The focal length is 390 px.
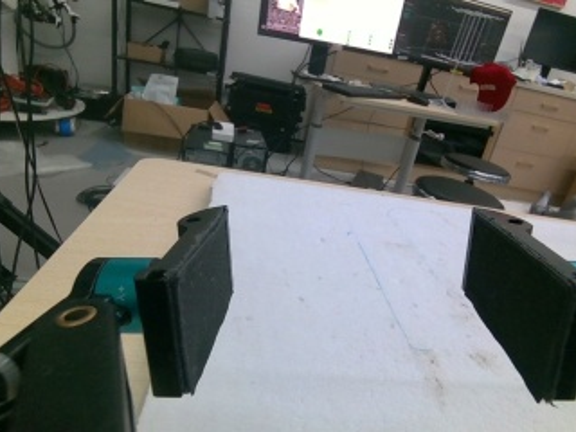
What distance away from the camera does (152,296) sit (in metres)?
0.071

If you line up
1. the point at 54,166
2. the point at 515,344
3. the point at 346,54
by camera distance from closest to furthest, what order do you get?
the point at 515,344, the point at 54,166, the point at 346,54

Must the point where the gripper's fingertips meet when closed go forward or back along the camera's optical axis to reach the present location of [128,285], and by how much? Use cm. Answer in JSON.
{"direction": "back", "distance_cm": 3.1}

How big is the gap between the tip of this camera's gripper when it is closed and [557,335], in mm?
57

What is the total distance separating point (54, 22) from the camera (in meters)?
2.425

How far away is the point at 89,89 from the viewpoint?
9.707 feet

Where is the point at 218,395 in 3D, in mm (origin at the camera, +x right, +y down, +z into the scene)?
(-31, 81, 178)

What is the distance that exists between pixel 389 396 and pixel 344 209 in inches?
9.20

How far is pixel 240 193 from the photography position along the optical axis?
399mm

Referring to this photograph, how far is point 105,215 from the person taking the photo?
1.151 ft

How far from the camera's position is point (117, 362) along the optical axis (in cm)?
5.7

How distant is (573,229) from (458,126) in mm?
2685

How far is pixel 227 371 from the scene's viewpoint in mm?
192

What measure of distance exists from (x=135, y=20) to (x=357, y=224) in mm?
3277

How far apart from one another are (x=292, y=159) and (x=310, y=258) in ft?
8.355

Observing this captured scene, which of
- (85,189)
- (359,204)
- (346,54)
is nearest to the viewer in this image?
(359,204)

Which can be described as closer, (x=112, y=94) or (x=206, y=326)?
(x=206, y=326)

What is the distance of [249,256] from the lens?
292 millimetres

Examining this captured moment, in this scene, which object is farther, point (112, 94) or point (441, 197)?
point (112, 94)

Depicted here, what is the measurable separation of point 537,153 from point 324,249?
3.284m

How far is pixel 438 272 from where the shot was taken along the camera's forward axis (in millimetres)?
315

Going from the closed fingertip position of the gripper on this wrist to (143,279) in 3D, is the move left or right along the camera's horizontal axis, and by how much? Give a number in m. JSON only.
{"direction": "left", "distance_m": 0.043}

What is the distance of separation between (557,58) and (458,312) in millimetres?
3701

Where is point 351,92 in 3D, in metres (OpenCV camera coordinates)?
(0.249, -0.478, 1.501)

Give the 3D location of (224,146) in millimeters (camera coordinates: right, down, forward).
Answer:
(-254, -279, 1590)

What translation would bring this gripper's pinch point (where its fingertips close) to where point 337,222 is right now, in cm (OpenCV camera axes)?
(3.1, -0.2, 26.0)

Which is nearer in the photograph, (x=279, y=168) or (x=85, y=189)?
(x=85, y=189)
